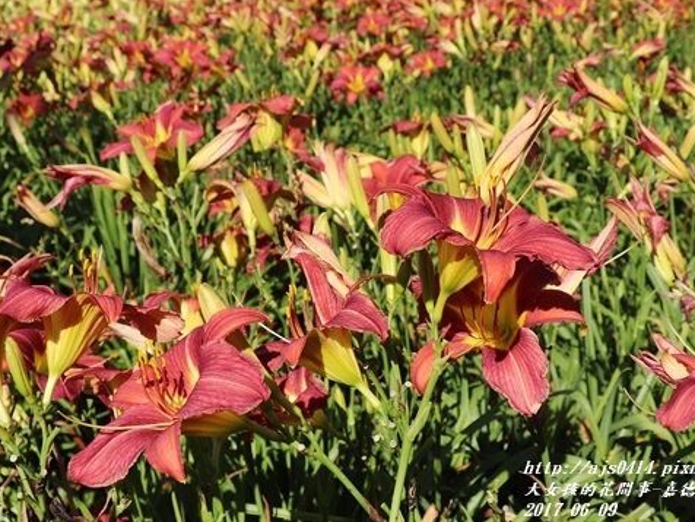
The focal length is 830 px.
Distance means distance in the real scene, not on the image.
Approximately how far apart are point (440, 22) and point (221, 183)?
341 centimetres

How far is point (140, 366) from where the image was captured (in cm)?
105

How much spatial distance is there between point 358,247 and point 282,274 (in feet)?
2.48

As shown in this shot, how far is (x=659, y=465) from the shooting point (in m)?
1.56

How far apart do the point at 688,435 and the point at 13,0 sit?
863cm

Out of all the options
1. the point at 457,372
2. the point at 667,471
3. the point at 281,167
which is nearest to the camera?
the point at 667,471

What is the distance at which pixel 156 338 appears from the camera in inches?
44.8

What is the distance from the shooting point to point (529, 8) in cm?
507

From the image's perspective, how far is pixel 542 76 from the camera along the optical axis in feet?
15.4

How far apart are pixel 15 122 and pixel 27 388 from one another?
1947mm

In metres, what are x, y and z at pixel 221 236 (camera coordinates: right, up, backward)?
(-0.29, 0.06, -1.93)

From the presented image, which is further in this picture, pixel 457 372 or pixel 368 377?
pixel 457 372

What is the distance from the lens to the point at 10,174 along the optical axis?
10.9 feet

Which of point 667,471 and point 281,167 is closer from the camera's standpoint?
point 667,471

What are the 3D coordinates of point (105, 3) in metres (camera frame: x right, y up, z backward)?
(-1.72, 1.84, -6.07)

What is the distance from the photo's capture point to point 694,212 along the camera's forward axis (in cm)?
248

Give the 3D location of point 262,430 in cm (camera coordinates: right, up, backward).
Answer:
(-10, -20, -97)

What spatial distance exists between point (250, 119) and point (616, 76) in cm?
343

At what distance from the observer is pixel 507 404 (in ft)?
5.43

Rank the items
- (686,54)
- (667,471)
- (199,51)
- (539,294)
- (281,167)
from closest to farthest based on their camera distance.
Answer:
(539,294)
(667,471)
(281,167)
(199,51)
(686,54)

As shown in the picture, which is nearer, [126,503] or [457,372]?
[126,503]

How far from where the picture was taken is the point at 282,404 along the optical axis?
979mm

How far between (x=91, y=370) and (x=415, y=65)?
293 cm
